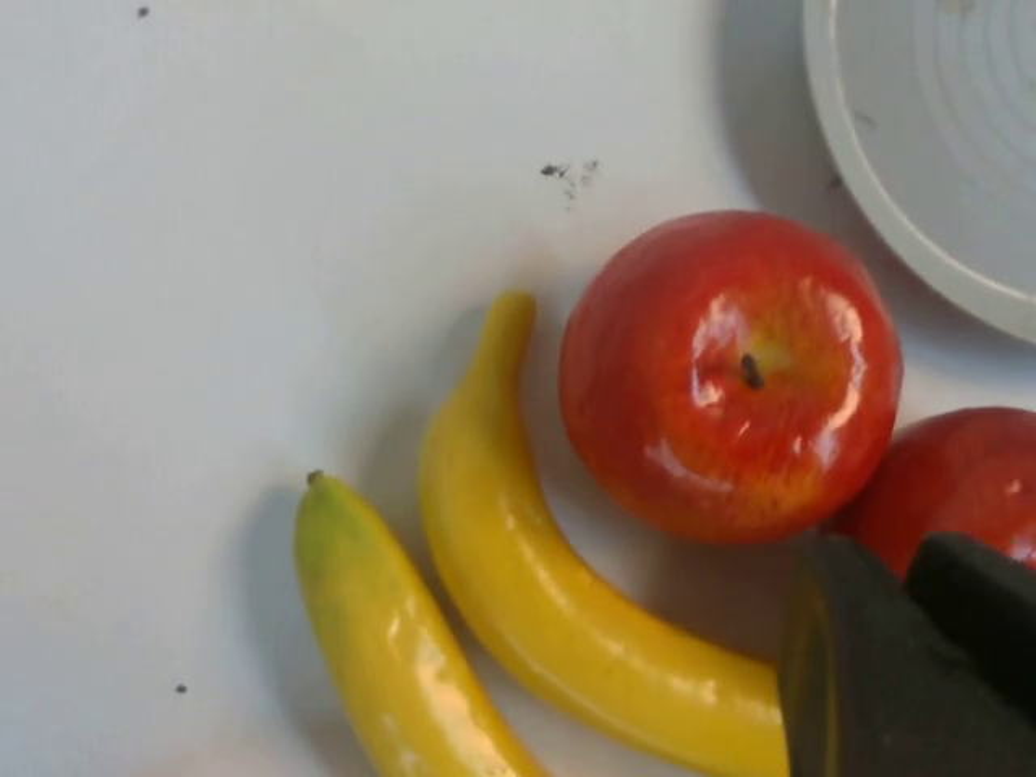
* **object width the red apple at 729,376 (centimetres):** 7.9
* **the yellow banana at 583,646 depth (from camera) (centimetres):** 25.2
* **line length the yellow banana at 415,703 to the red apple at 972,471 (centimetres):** 14.9
